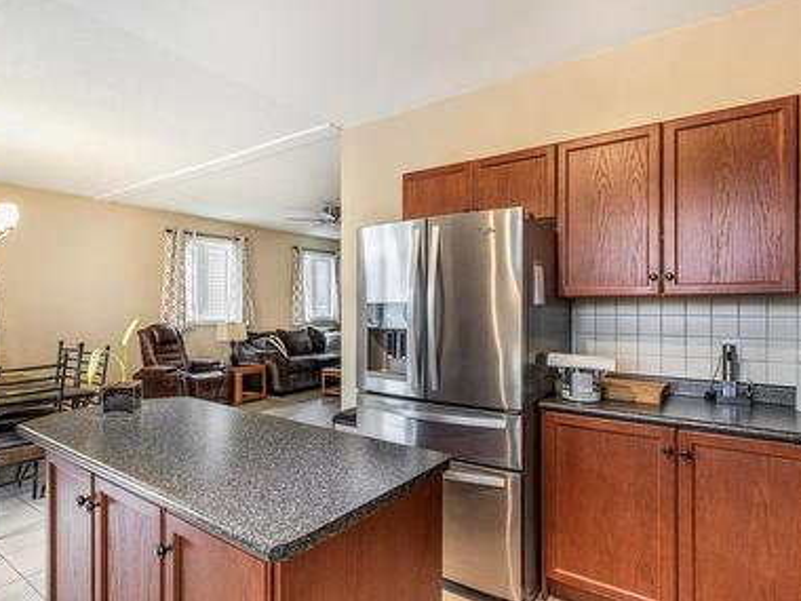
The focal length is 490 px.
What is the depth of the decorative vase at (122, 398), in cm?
190.4
